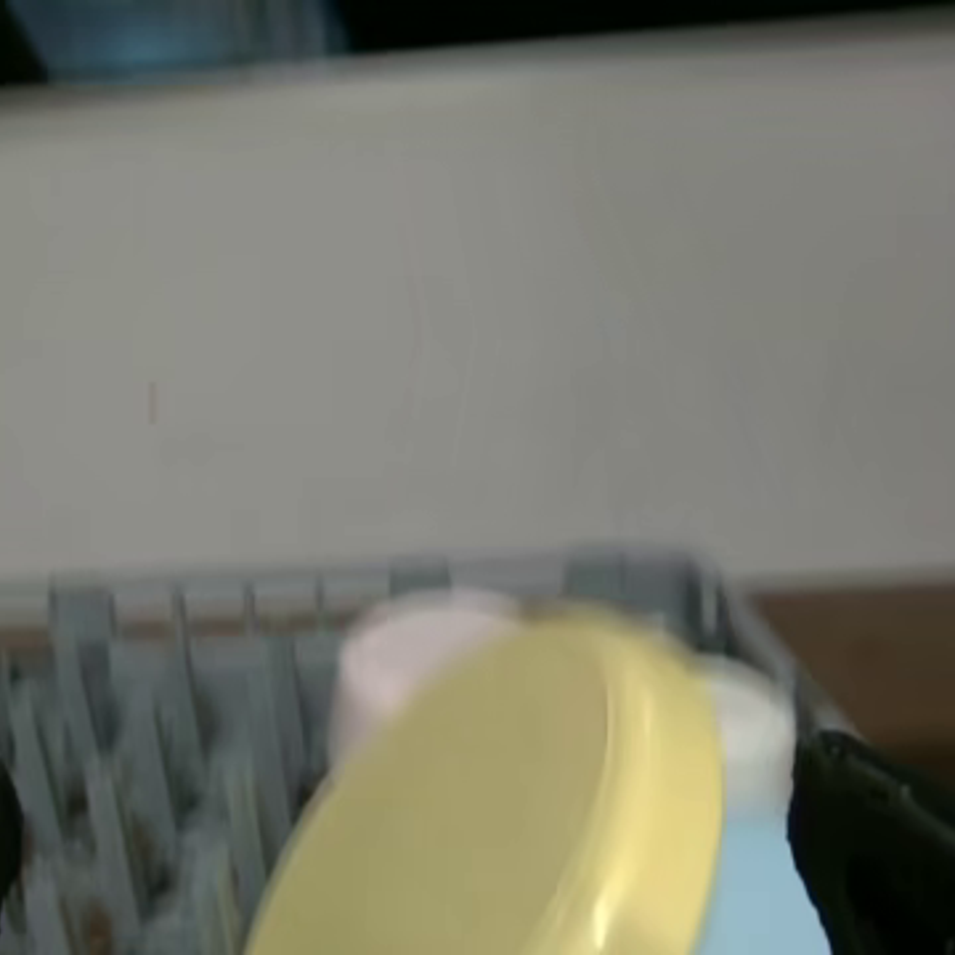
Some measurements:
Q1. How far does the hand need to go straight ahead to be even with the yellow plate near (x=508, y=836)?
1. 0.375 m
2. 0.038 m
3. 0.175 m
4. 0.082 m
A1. 4

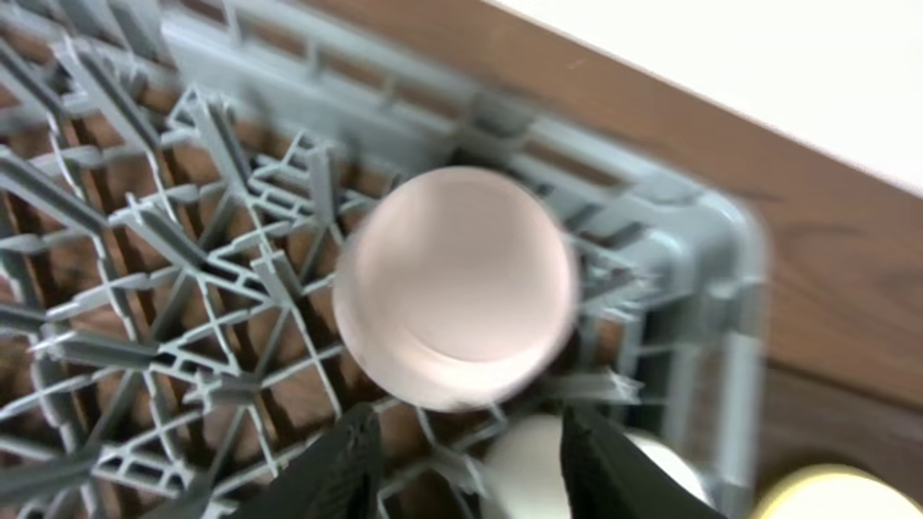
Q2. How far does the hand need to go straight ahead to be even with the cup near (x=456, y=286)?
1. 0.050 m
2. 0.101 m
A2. 2

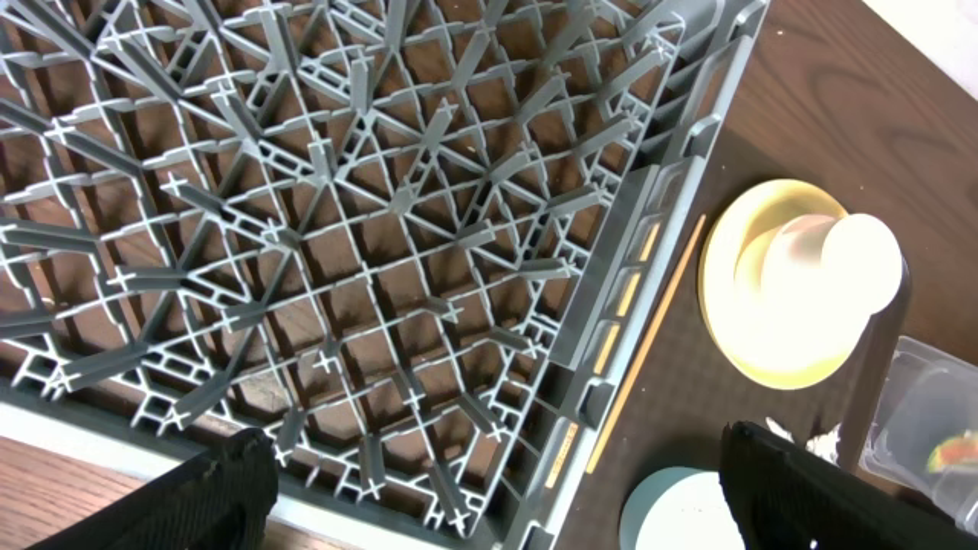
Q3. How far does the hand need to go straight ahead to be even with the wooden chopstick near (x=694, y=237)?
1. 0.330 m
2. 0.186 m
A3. 1

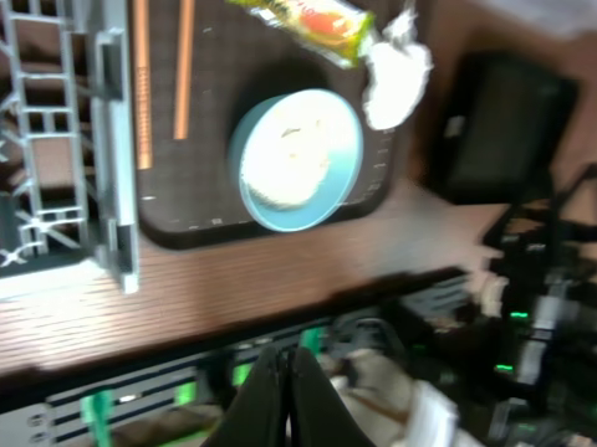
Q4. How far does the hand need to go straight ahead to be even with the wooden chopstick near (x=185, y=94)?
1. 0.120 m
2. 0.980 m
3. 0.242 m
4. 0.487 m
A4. 3

